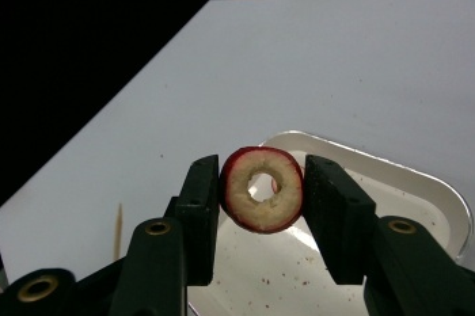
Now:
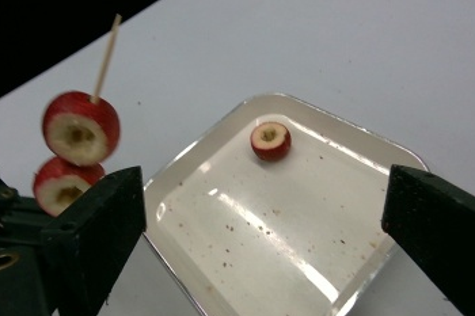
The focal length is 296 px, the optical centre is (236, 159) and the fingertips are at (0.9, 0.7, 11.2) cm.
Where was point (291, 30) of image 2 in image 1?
[294, 56]
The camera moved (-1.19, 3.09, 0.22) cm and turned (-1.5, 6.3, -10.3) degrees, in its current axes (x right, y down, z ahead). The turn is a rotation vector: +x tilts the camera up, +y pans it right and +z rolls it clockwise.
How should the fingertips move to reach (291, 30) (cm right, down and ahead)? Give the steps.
Same point in image 1: (294, 56)
Lens distortion: small
With the camera's turn undone = (294, 56) rotated by (1.5, -6.3, 10.3) degrees = (279, 58)
Shift in y = 58 − 30 = 28 px
Pixels from centre = 58 − 159 = -101 px
Depth = (focal length × move down − pixels from centre × move ahead) / shift = (296 × 3.09 − (-101) × 0.22) / 28 = (914.64 − (-22.22)) / 28 = 936.86 / 28 = 33.5 cm
Right of the camera = (x − centre x) × depth / focal length = (291 − 236) × 33.5 / 296 = 6.2 cm
Down from the camera = (y − centre y) × depth / focal length = (30 − 159) × 33.5 / 296 = -14.6 cm
From the fingertips = (right, down, depth) − fingertips = (6.2, -14.6, 33.5) − (0.9, 0.7, 11.2) = (5.3, -15.3, 22.3) cm
Between the fingers? no
